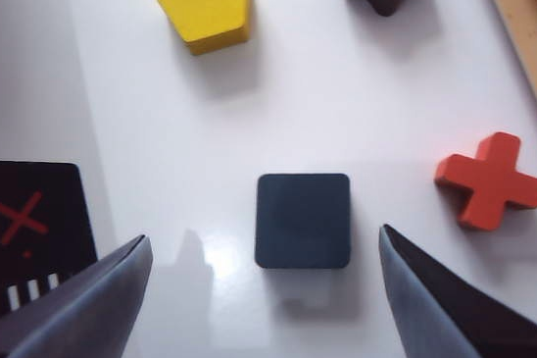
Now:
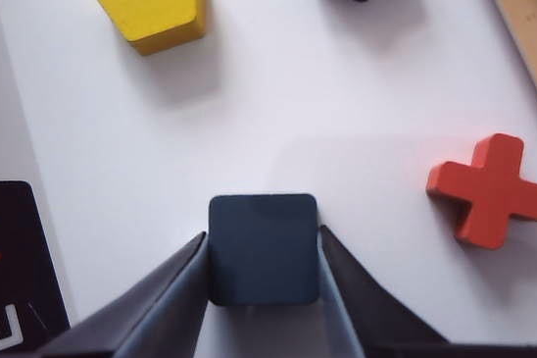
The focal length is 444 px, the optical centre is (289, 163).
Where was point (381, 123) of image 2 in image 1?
[399, 121]
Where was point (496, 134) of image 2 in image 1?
[497, 133]
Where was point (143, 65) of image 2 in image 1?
[194, 63]
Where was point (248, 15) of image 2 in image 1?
[287, 23]
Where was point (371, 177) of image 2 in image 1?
[389, 167]
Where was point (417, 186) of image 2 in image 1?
[426, 176]
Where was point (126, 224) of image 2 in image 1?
[176, 199]
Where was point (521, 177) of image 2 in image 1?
[517, 169]
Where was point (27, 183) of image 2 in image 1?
[76, 165]
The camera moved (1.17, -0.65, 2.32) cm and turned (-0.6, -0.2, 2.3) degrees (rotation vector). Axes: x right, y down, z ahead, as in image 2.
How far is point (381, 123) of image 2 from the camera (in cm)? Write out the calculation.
Same point in image 1: (399, 121)
Lens distortion: small
Without the rotation = (399, 121) rotated by (0.6, 0.2, -2.3) degrees = (399, 112)
Parallax in x = 399 − 381 = 18 px
Pixels from centre = 399 − 289 = 110 px
Depth = (focal length × move right − pixels from centre × move ahead) / parallax = (444 × 1.17 − 110 × 2.32) / 18 = (519.48 − 255.2) / 18 = 264.28 / 18 = 14.7 cm
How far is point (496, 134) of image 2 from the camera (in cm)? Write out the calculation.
Same point in image 1: (497, 133)
Lens distortion: small
Without the rotation = (497, 133) rotated by (0.6, 0.2, -2.3) degrees = (498, 120)
Parallax in y = 120 − 134 = -14 px
Pixels from centre = 120 − 163 = -43 px
Depth = (focal length × move down − pixels from centre × move ahead) / parallax = (444 × (-0.65) − (-43) × 2.32) / (-14) = (-288.6 − (-99.76)) / (-14) = -188.84 / (-14) = 13.5 cm
